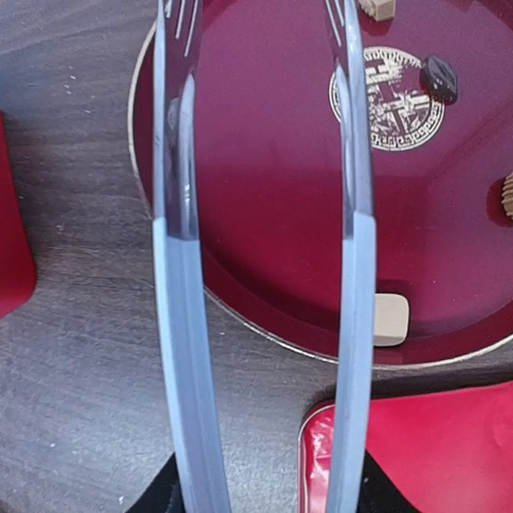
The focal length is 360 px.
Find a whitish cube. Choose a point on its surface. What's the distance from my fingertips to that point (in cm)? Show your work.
Where the fingertips would meet: pixel (270, 448), depth ~ 9.2 cm
Whitish cube: pixel (389, 317), depth ~ 17.8 cm
Ahead = object depth - fingertip depth = 17.8 - 9.2 = 8.6 cm
Right of the fingertips ~ 6.2 cm
Down from the fingertips ~ -2.2 cm
Straight-line distance = sqrt(ahead**2 + right**2 + down**2) = sqrt(8.6**2 + 6.2**2 + (-2.2)**2) = 10.8 cm
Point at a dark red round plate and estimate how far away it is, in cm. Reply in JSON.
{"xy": [270, 161], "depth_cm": 20.2}
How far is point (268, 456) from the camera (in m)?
0.195
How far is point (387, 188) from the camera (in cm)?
19.1
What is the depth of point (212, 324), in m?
0.204
